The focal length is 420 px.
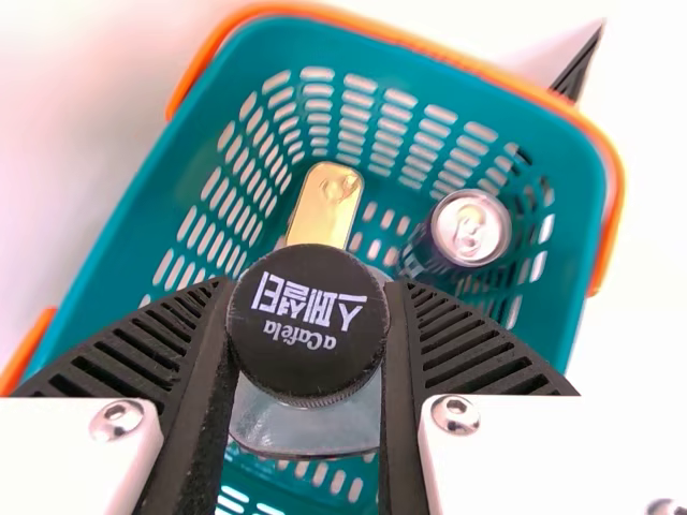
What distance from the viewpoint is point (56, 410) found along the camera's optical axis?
0.222 feet

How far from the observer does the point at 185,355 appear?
9.1 centimetres

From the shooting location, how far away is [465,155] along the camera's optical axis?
355mm

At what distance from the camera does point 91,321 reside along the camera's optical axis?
9.07 inches

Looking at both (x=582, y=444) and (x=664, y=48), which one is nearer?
(x=582, y=444)

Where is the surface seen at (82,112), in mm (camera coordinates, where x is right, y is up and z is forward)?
(-198, 105, 314)

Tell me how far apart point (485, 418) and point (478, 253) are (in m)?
0.231

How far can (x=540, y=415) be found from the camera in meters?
0.067

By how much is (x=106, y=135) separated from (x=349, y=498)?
37.0 cm

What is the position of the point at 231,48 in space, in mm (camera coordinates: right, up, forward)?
(-70, 126, 260)

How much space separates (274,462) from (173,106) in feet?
1.037

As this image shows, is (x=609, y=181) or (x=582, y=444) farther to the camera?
(x=609, y=181)

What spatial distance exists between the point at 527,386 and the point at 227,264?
1.047 feet

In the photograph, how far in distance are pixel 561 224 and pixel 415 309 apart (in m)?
0.205

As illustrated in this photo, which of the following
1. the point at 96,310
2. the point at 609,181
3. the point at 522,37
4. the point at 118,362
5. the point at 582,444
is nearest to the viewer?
the point at 582,444

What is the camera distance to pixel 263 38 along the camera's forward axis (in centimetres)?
27.5

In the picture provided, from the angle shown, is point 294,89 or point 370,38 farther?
point 294,89

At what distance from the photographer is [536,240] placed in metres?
0.291

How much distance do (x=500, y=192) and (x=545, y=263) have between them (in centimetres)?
10.8

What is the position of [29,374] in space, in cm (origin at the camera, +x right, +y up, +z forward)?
(-15.5, -6.1, 20.4)

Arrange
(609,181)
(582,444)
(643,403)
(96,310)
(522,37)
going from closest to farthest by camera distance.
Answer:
(582,444) → (96,310) → (609,181) → (643,403) → (522,37)

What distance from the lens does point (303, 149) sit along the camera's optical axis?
417mm

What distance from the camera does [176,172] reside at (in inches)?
10.03
